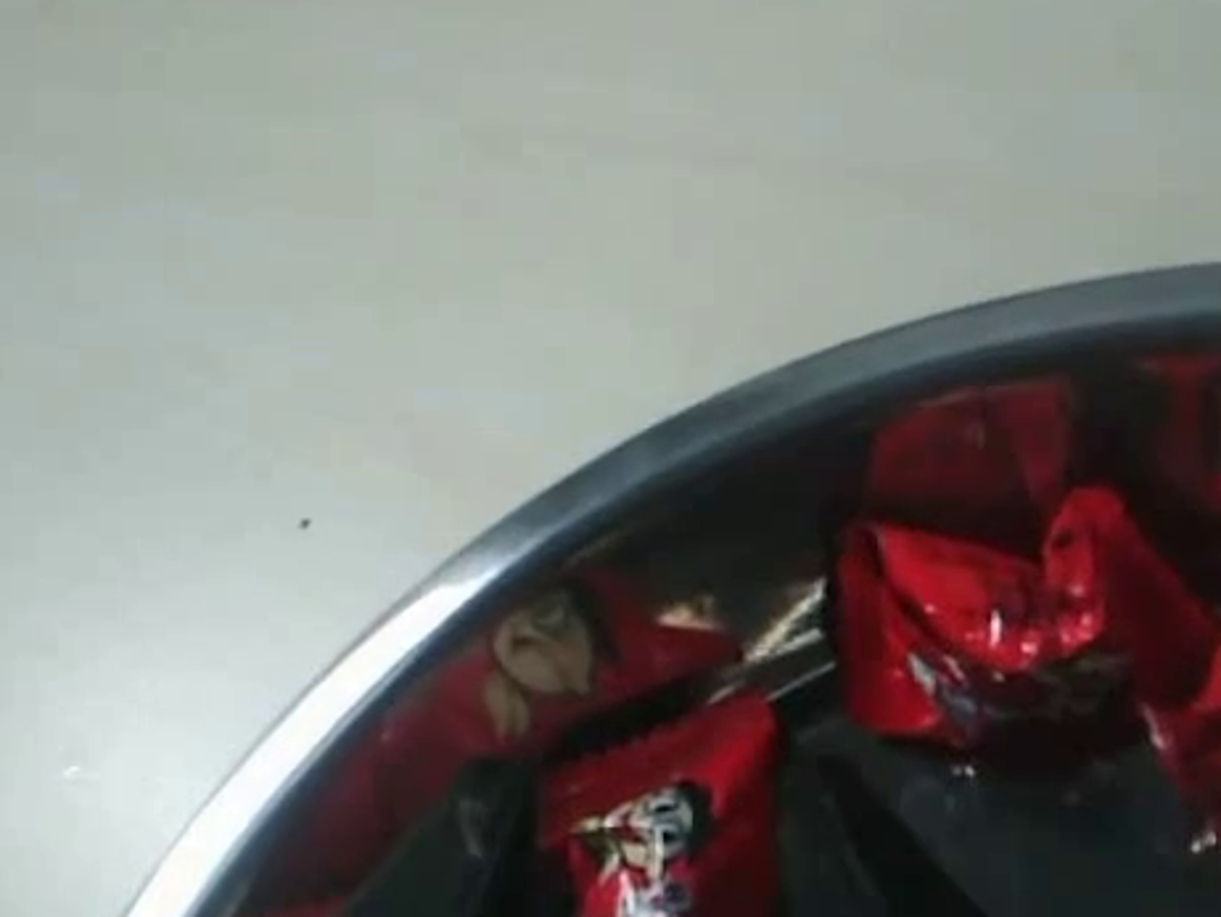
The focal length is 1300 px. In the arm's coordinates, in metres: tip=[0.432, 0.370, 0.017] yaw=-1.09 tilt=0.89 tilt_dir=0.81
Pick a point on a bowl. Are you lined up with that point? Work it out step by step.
Bowl: at (619, 492)
Spot straight below the gripper: (722, 881)
Error right in the picture ≈ -0.005 m
Error up in the picture ≈ 0.036 m
Picture right, in the arm's axes = (cos(yaw), sin(yaw)) = (cos(-1.09), sin(-1.09)) = (0.462, -0.887)
Picture up, in the arm's axes = (-sin(yaw), cos(yaw)) = (0.887, 0.462)
Move = error right * picture right + error up * picture up = -0.005 * (0.462, -0.887) + 0.036 * (0.887, 0.462) = (0.030, 0.021) m
Goal = tip + move = (0.432, 0.370) + (0.030, 0.021) = (0.462, 0.391) m
Distance to move = sqrt(0.030^2 + 0.021^2) = 0.037 m
Lined up (within 0.02 m)? 0.037 >= 0.02, so no
